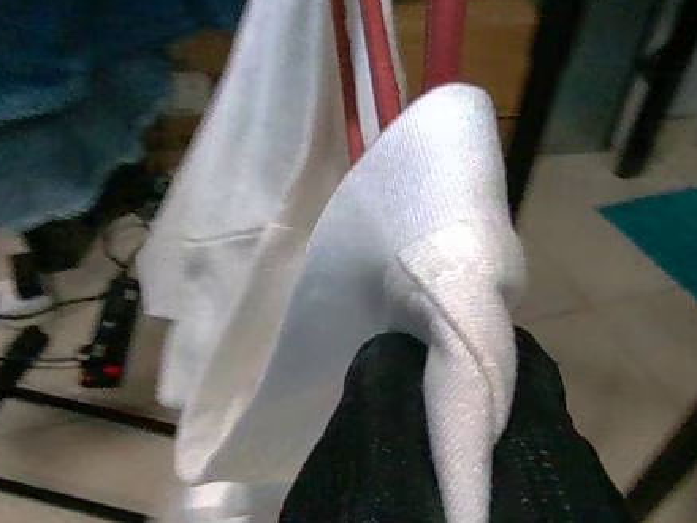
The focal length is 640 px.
between point (x=555, y=488) and point (x=16, y=154) which is further from camera Answer: point (x=16, y=154)
i need the depth for point (x=281, y=366)
In mm, please. Answer: 112
What's the range from the camera to point (x=354, y=401) (mm)? Answer: 67
From this vantage point, how far off is point (x=418, y=213) (mm)? Answer: 76
Tell me how far into the scene point (x=380, y=186) sits, measured from the camera. In mm, please. Answer: 81
How far back from the lens is point (x=295, y=160) (mm)? Answer: 185
Taking depth into account, what's the distance between point (x=380, y=186) and point (x=281, y=366) (mm)? Answer: 45
